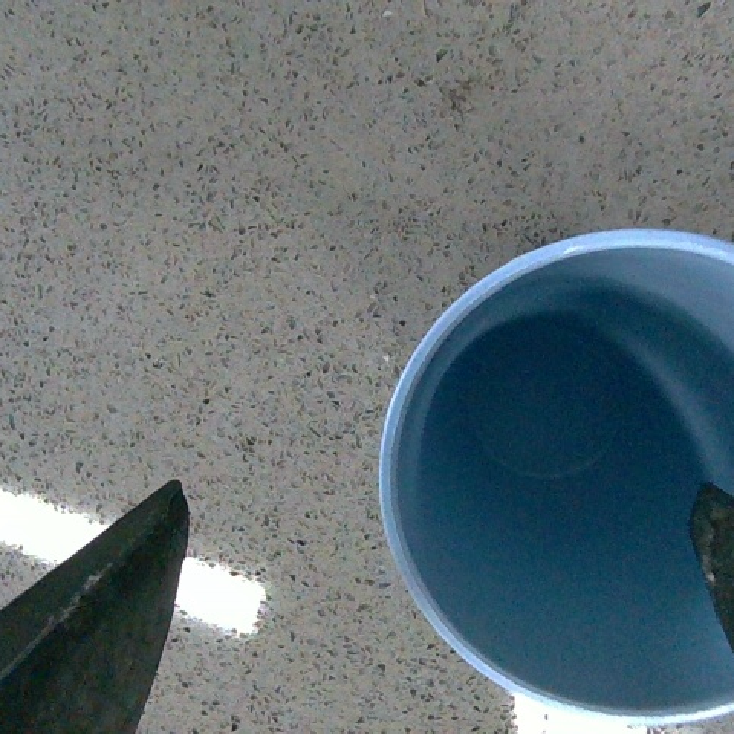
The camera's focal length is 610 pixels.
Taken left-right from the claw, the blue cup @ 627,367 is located 7 centimetres to the right.
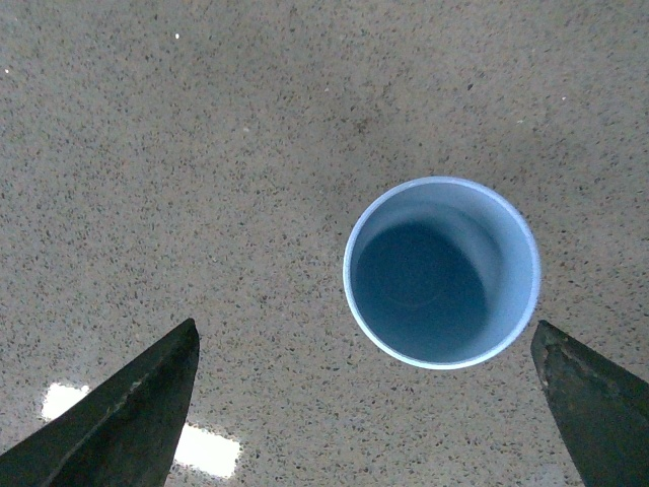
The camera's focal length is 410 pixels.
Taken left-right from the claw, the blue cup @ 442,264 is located 7 centimetres to the right.
